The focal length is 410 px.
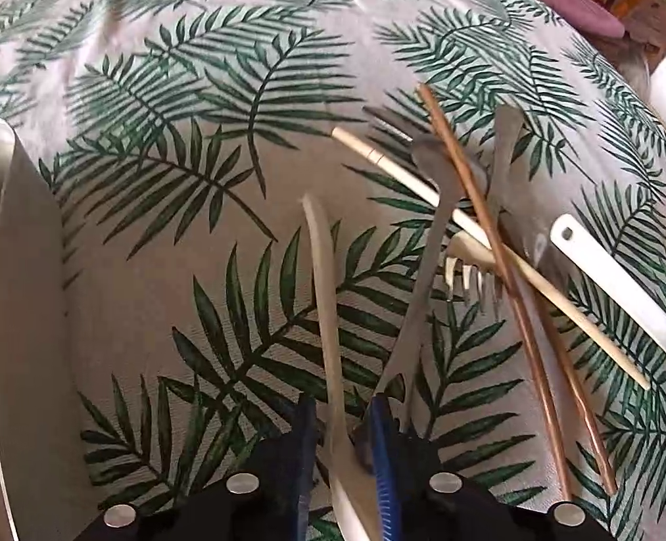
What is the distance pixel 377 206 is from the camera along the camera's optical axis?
0.586 feet

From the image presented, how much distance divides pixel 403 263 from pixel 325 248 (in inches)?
1.32

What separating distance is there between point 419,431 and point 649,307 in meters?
0.098

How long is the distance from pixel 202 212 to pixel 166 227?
0.016 m

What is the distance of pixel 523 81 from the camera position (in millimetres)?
261

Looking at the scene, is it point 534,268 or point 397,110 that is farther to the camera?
point 397,110

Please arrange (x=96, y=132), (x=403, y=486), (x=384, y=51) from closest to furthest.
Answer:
(x=403, y=486) → (x=96, y=132) → (x=384, y=51)

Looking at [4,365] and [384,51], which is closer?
[4,365]

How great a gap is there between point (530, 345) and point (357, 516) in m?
0.096

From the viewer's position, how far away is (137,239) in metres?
0.154

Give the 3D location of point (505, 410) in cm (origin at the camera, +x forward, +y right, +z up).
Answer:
(14.4, 6.9, -5.5)

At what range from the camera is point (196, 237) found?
0.158 metres

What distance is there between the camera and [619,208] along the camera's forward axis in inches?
8.49

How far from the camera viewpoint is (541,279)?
0.158 m

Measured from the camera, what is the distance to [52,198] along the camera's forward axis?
0.473 feet

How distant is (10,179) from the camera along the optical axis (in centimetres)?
10.0

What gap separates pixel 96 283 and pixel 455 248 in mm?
151

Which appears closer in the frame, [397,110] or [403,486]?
[403,486]

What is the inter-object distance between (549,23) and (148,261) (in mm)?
472

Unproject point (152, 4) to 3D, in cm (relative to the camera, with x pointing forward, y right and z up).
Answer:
(24.7, -14.3, 21.5)

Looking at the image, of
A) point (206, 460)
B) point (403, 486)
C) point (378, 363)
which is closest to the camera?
point (403, 486)

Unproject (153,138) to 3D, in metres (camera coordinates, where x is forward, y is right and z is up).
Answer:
(0.180, -0.089, 0.067)

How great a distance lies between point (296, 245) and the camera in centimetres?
16.3
